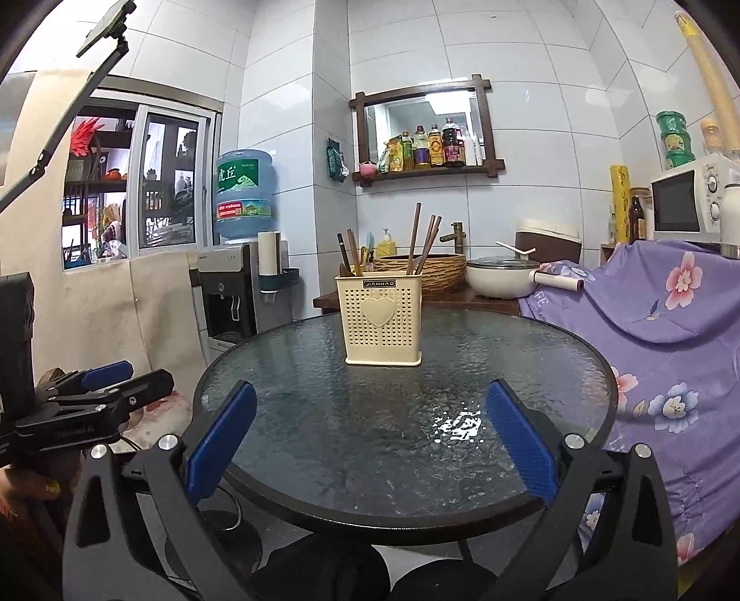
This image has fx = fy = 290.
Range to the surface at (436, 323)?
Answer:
72.1 centimeters
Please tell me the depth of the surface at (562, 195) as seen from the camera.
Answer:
108.1 centimeters
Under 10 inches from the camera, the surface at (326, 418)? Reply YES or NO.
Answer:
NO
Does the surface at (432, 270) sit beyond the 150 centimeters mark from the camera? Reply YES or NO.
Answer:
NO
